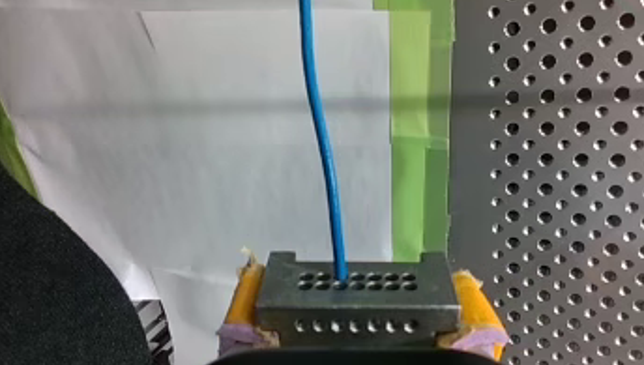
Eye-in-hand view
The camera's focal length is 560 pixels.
**Question:** Is distance camera to the surface at [21, 221] smaller than 50 inches? Write 1 for yes and 0 for no.
**Answer:** 1

**Question:** Estimate the distance between the camera and the surface at [526, 103].
**Answer:** Approximately 13.4 inches.

**Question:** What's the z-distance of the surface at [450, 180] from the camera?
**Answer:** About 14.9 inches from the camera.

**Question:** Quick one: depth of the surface at [609, 335]?
**Answer:** Somewhere near 14.7 inches.

**Question:** what is distance of the surface at [388, 233] to the camera
**Answer:** It's roughly 16.4 inches from the lens.

**Question:** i need the depth for the surface at [68, 111]
**Answer:** Somewhere near 20.1 inches.

